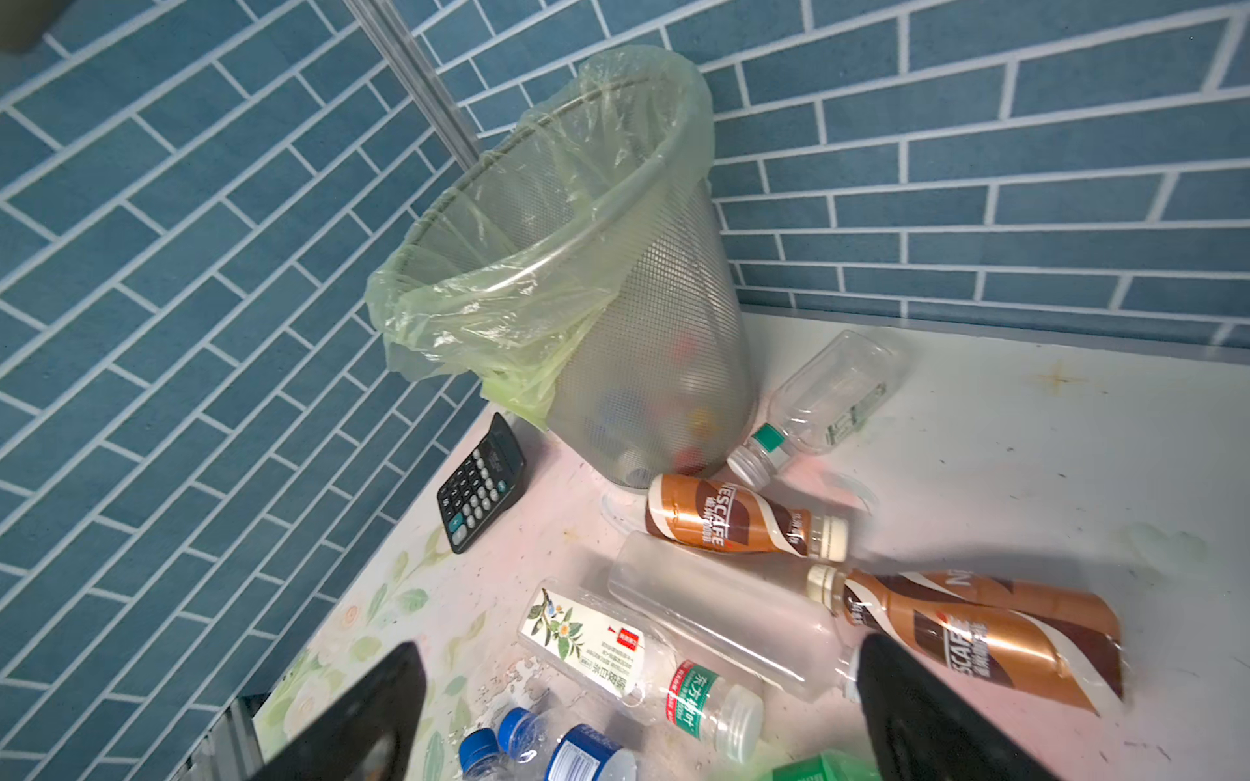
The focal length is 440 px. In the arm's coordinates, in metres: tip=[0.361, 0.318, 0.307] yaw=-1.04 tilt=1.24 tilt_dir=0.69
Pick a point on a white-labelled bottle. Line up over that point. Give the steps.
White-labelled bottle: at (609, 643)
Spot straight below the gripper: (819, 779)
Offset right in the image ≈ -0.127 m
Offset up in the image ≈ 0.079 m
Image right, in the arm's axes = (cos(yaw), sin(yaw)) = (cos(-1.04), sin(-1.04)) = (0.506, -0.862)
Image up, in the arm's axes = (-sin(yaw), cos(yaw)) = (0.862, 0.506)
Move = offset right · image right + offset up · image up = -0.127 · (0.506, -0.862) + 0.079 · (0.862, 0.506) = (0.004, 0.149) m
New position = tip + move = (0.361, 0.318) + (0.004, 0.149) = (0.365, 0.467) m
Length of the move = √(0.004² + 0.149²) = 0.149 m
Lined up already (within 0.02 m)? 0.149 ≥ 0.02, so no
